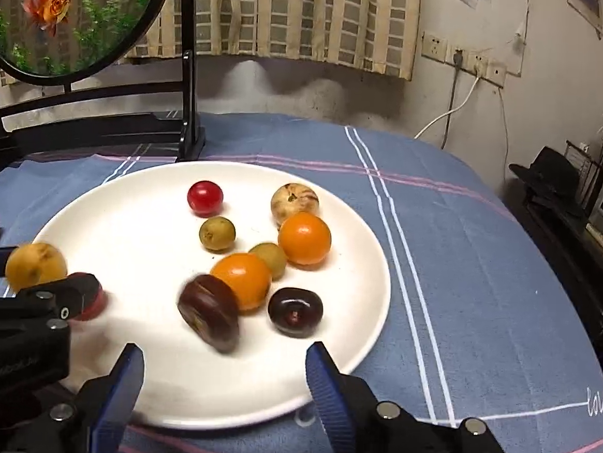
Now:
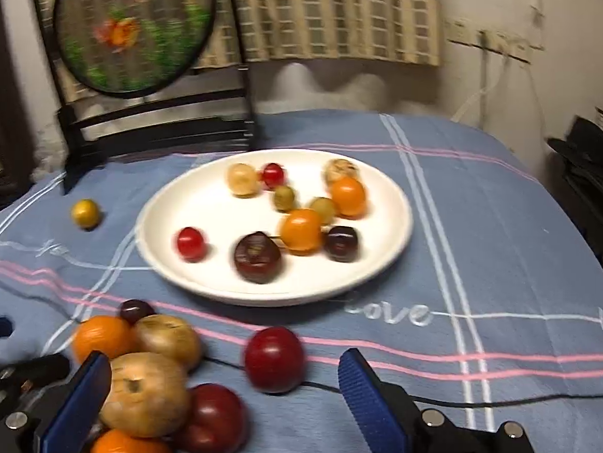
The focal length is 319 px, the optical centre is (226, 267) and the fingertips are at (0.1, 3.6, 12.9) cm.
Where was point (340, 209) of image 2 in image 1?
[293, 256]
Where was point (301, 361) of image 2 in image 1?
out of view
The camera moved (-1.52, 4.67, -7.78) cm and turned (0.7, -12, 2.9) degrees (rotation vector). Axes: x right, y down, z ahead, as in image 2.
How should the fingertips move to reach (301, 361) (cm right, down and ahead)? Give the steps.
Same point in image 1: out of view, so can't triangulate
Estimated depth ≈ 17.1 cm
Right of the camera ≈ 4.2 cm
Down from the camera ≈ 5.3 cm
Offset = (right, down, depth) - fingertips = (4.2, 5.3, 17.1) - (0.1, 3.6, 12.9) = (4.1, 1.7, 4.2) cm
Would closing now pinch that exact spot? no
